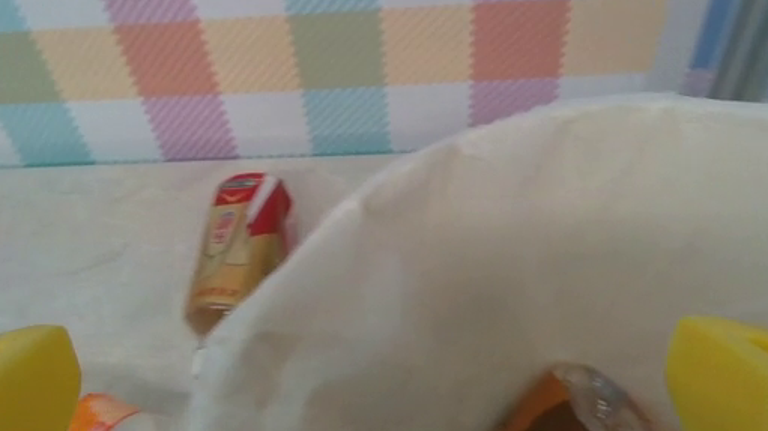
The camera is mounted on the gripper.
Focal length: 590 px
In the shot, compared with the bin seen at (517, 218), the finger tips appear lower.
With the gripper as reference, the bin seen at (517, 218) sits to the right.
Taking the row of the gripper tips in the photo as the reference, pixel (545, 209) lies above it.
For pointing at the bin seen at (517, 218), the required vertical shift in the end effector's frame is down.
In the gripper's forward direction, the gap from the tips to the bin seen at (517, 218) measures 12.0 centimeters.
